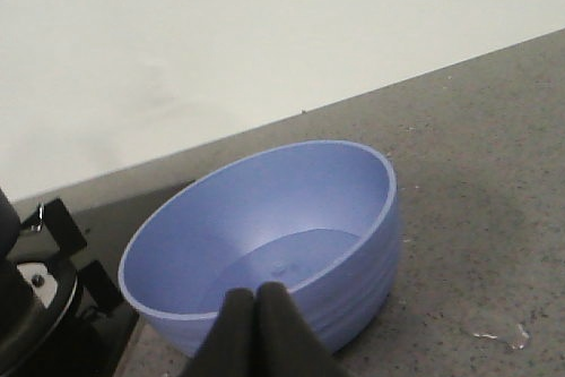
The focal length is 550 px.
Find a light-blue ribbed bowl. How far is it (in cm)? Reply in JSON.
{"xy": [302, 215], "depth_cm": 34.8}
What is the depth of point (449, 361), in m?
0.252
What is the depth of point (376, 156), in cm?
28.4
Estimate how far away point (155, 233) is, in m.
0.322
